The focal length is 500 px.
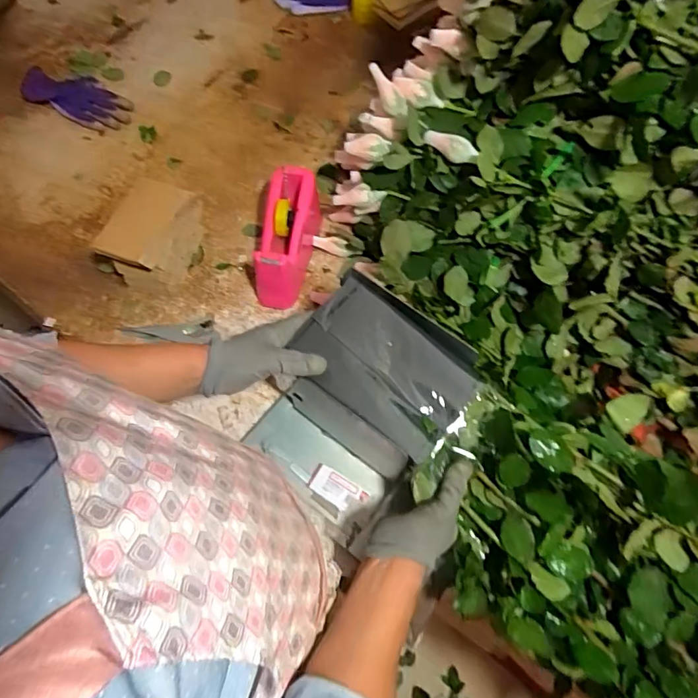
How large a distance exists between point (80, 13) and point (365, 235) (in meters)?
0.822

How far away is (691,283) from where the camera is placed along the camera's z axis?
0.654m

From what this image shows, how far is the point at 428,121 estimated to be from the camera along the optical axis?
73.0cm

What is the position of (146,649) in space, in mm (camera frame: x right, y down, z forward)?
(-84, 125, 209)

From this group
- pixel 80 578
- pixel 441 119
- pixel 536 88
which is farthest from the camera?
pixel 441 119

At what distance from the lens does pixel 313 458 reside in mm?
688

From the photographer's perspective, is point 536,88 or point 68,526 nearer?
point 68,526

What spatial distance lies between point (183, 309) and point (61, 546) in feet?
1.998

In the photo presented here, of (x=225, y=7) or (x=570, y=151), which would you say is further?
(x=225, y=7)

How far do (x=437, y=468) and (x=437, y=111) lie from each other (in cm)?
49.8

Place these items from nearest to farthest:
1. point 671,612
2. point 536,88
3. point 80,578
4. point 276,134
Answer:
point 80,578, point 671,612, point 536,88, point 276,134

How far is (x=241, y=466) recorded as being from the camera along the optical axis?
0.412 metres

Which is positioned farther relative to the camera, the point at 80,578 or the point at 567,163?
the point at 567,163

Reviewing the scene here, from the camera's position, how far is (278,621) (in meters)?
0.370

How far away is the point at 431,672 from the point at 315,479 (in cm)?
94.9

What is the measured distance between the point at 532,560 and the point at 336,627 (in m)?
0.225

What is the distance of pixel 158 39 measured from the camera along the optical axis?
1.020 meters

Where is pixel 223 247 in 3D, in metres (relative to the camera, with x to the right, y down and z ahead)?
(-0.209, -0.169, 0.838)

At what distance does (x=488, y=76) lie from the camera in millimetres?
680

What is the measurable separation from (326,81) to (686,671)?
1.054 meters

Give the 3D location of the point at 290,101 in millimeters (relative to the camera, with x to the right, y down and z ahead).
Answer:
(-114, -484, 985)

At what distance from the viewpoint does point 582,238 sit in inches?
26.71

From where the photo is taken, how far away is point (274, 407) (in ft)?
2.316
